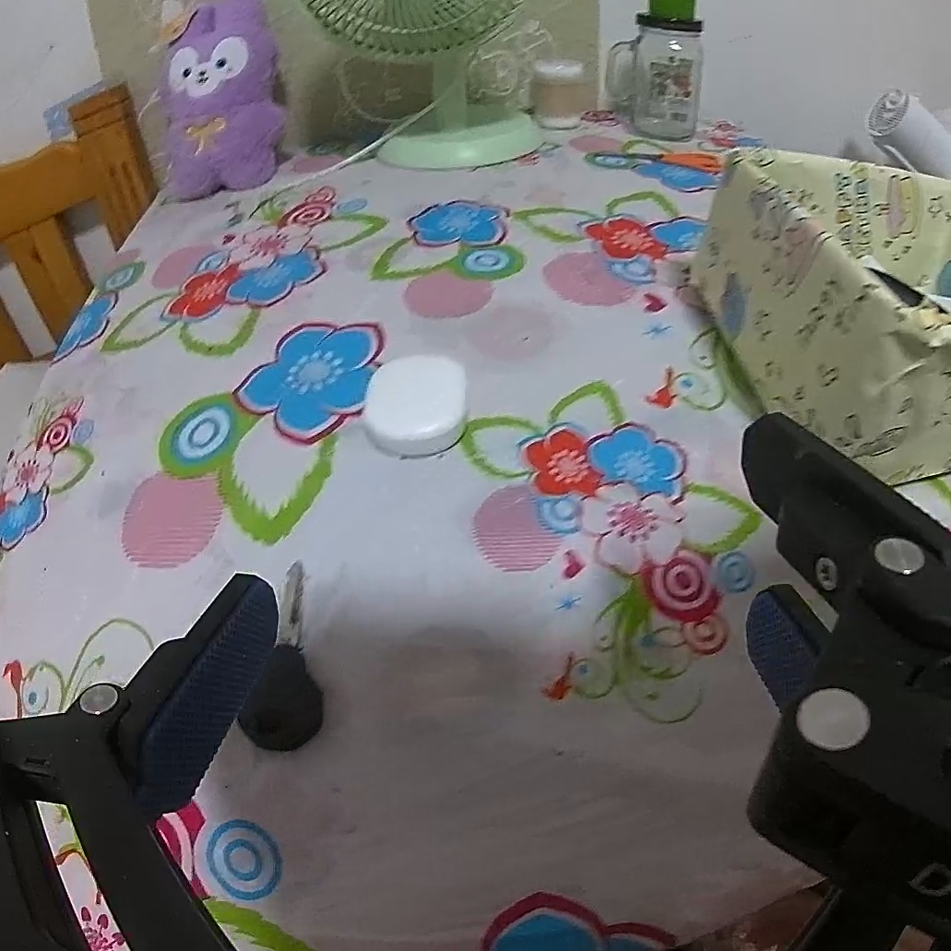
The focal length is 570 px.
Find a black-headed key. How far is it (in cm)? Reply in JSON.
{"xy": [288, 683], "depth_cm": 16.6}
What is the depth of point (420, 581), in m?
0.200
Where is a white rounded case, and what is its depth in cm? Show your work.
Position in the image: (415, 406)
Edge pixels: (363, 406), (467, 406)
Apparent span = 467 - 363 = 104 px
Real span: about 4.6 cm
Distance from the camera = focal length * real span / apparent span = 570 * 4.6 / 104 = 25.2 cm
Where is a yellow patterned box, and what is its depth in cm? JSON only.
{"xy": [862, 318], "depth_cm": 16.4}
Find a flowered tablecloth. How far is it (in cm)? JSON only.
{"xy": [503, 327], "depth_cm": 30.5}
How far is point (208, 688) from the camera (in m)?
0.077
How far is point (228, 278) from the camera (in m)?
0.366
